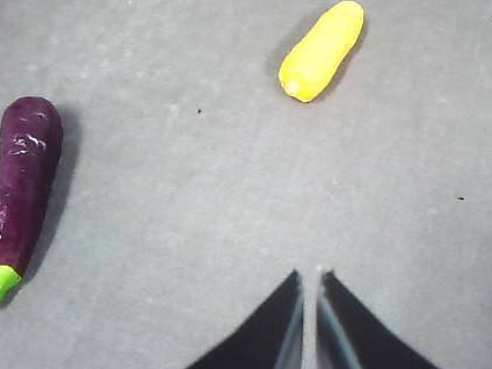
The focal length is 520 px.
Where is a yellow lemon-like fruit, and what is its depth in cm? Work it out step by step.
Pixel: (309, 67)
Opposite edges: (304, 36), (341, 61)
Apparent size = sqrt((341 - 304)**2 + (61 - 36)**2) = 45 px
True size ~ 4.1 cm
Depth = focal length * true size / apparent size = 520 * 4.1 / 45 = 47.4 cm
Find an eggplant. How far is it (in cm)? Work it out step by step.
Pixel: (30, 124)
Opposite edges: (6, 291), (37, 98)
Apparent size = sqrt((37 - 6)**2 + (291 - 98)**2) = 195 px
True size ~ 15.0 cm
Depth = focal length * true size / apparent size = 520 * 15.0 / 195 = 40.0 cm
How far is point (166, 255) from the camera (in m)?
0.405
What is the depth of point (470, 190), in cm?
47.2
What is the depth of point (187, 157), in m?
0.449
